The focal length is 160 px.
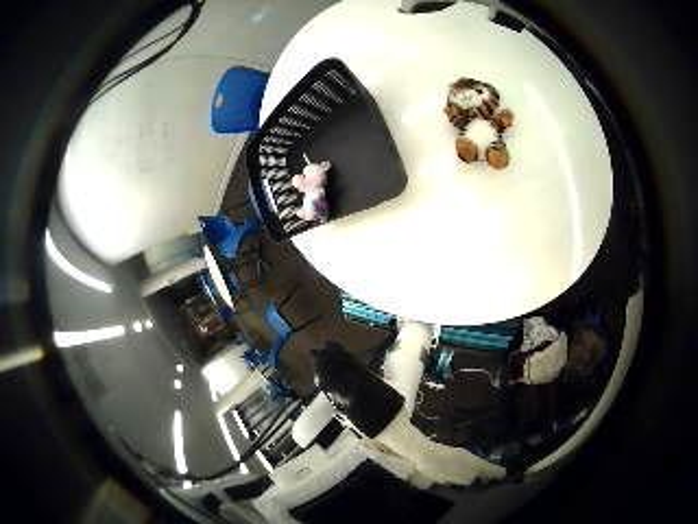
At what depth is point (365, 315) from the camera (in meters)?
0.60

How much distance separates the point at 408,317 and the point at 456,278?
0.561 ft

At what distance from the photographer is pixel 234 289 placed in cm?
246.5

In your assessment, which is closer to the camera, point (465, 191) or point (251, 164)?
point (465, 191)

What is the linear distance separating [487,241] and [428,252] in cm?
12.3

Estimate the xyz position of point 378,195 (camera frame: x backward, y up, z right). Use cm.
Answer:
(-34.6, 13.8, 7.0)

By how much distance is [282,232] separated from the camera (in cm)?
43.7

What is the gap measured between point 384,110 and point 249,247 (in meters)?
2.96

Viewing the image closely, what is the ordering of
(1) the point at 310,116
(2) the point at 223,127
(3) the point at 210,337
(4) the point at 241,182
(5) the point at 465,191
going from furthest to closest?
(3) the point at 210,337 → (4) the point at 241,182 → (2) the point at 223,127 → (1) the point at 310,116 → (5) the point at 465,191

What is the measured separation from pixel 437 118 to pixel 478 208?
0.605 feet

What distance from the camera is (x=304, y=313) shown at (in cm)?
233.2

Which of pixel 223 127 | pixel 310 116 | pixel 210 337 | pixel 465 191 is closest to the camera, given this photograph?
pixel 465 191

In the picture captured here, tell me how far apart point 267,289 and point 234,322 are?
4.63 m

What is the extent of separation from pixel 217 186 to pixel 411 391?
373.0cm

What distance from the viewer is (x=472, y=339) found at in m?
0.38

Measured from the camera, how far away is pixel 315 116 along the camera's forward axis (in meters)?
0.33

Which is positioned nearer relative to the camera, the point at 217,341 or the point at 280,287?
the point at 280,287

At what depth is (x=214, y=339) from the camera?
14.626 feet

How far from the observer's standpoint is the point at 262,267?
8.592 ft

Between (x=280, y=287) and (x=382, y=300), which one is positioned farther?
(x=280, y=287)

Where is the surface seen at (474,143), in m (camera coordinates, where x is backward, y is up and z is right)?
(-0.171, 0.172, 0.191)

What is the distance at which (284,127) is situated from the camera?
328 mm

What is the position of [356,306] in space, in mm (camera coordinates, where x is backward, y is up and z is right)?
(-606, -183, 38)
